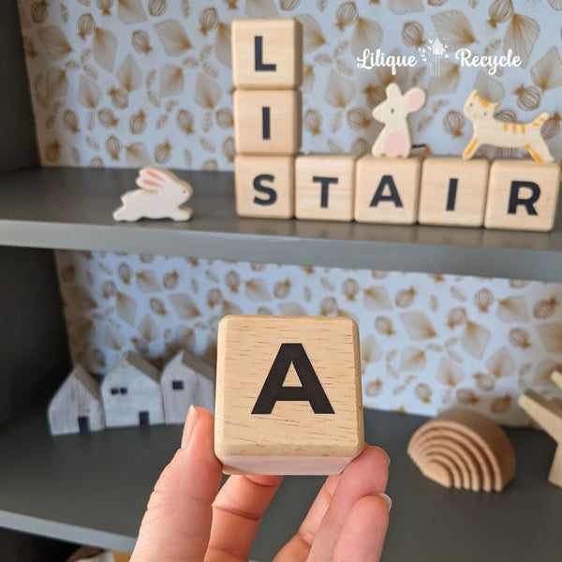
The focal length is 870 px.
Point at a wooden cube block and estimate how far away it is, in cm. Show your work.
Pixel: (288, 394)
Endpoints: (286, 473), (289, 317)
Span in pixels = sqrt((289 - 286)^2 + (473 - 317)^2) = 156 px
True span ≈ 4.8 cm
Distance = focal length * true span / span in pixels = 870 * 4.8 / 156 = 26.8 cm
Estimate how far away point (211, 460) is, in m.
0.261
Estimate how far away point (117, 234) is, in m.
0.345
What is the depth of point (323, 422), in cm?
26.4
